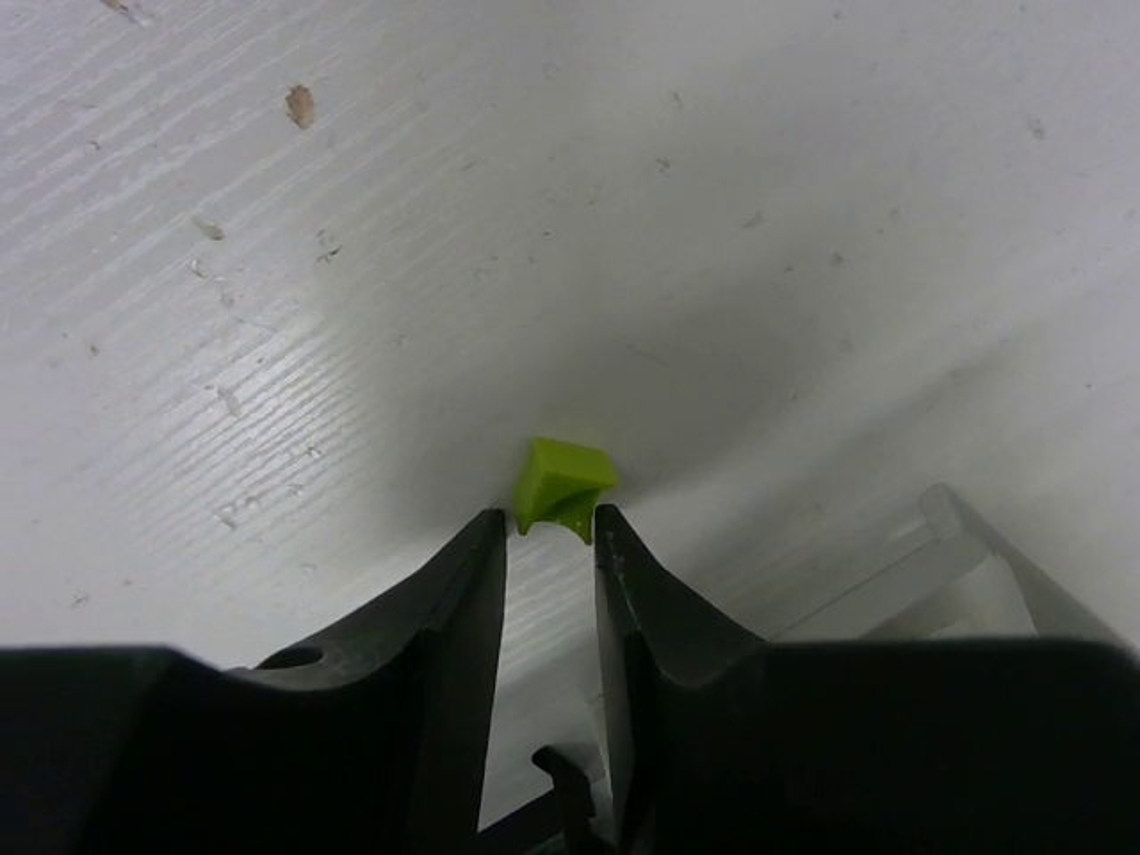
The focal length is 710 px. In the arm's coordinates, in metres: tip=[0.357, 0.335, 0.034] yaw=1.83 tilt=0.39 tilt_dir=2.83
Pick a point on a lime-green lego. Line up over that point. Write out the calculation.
Lime-green lego: at (563, 480)
Where the gripper would land: (548, 523)
Error right in the picture ≈ 0.003 m
Error up in the picture ≈ 0.014 m
Picture right, in the arm's axes = (cos(yaw), sin(yaw)) = (cos(1.83), sin(1.83)) = (-0.256, 0.967)
Picture up, in the arm's axes = (-sin(yaw), cos(yaw)) = (-0.967, -0.256)
Move = error right × picture right + error up × picture up = 0.003 × (-0.256, 0.967) + 0.014 × (-0.967, -0.256) = (-0.014, -0.001) m
New position = tip + move = (0.357, 0.335) + (-0.014, -0.001) = (0.343, 0.334) m
Length of the move = √((-0.014)² + (-0.001)²) = 0.014 m
Lined up before the move (within 0.02 m)? 0.014 < 0.02, so yes
